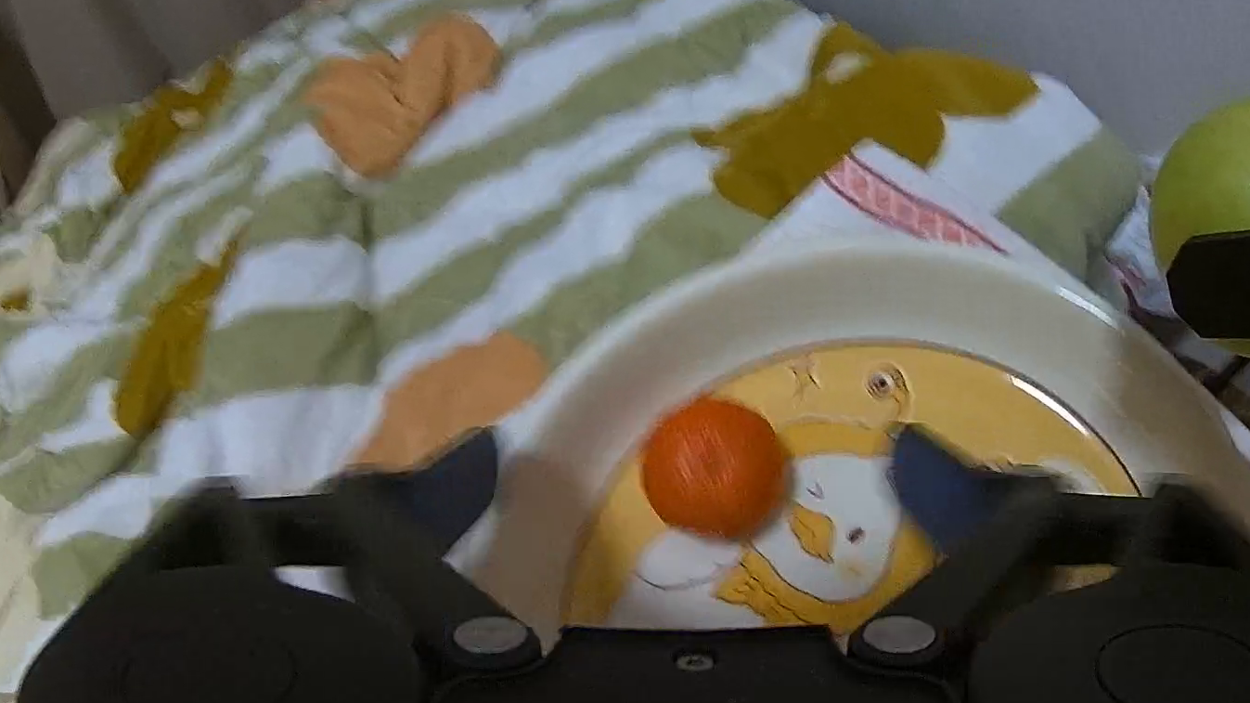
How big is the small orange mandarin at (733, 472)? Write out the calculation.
Real size ≈ 3.8 cm
Edges: (645, 447), (785, 488)
Size in pixels = √((785 - 645)² + (488 - 447)²) = 146 px
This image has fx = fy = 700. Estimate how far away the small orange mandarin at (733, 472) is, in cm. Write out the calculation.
Depth = focal length · real size / size in pixels = 700 · 3.8 / 146 = 18.2 cm
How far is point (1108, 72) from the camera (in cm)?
58.1
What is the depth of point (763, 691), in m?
0.06
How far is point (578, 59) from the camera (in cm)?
66.3
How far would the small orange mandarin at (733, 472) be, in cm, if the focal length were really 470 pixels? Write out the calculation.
Depth = focal length · real size / size in pixels = 470 · 3.8 / 146 = 12.2 cm
